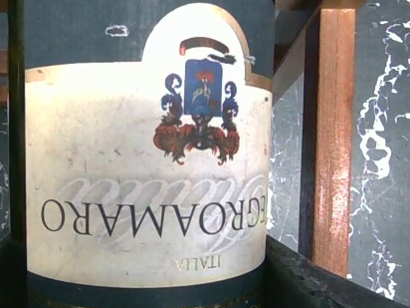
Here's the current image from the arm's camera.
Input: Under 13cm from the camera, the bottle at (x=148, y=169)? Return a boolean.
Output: True
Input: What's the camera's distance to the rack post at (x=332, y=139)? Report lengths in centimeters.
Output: Approx. 15.3cm.
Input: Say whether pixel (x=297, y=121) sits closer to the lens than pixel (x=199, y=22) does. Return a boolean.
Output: False
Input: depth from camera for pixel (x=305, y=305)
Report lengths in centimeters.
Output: Approx. 9.7cm.
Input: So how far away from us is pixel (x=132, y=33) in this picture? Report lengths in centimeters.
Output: Approx. 9.0cm.
